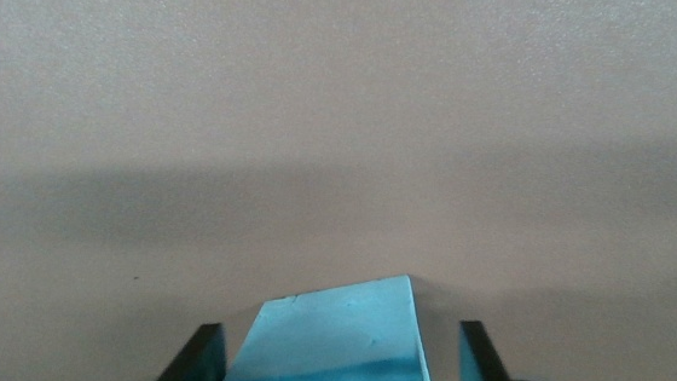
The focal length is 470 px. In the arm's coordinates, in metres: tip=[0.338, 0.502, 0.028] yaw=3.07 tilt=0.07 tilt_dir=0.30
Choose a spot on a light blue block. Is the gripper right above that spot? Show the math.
Light blue block: at (335, 375)
Spot straight below the gripper: (343, 334)
Offset right in the picture ~ 0.002 m
Offset up in the picture ~ 0.006 m (measured in the arm's xy plane; from this camera angle, the point appears below the landing spot)
Picture right, in the arm's axes = (cos(yaw), sin(yaw)) = (cos(3.07), sin(3.07)) = (-0.997, 0.072)
Picture up, in the arm's axes = (-sin(yaw), cos(yaw)) = (-0.072, -0.997)
Move = offset right * picture right + offset up * picture up = 0.002 * (-0.997, 0.072) + 0.006 * (-0.072, -0.997) = (-0.002, -0.006) m
New position = tip + move = (0.338, 0.502) + (-0.002, -0.006) = (0.336, 0.496) m
Distance to move = sqrt((-0.002)**2 + (-0.006)**2) = 0.006 m
Lined up (within 0.02 m)? 0.006 < 0.02, so yes
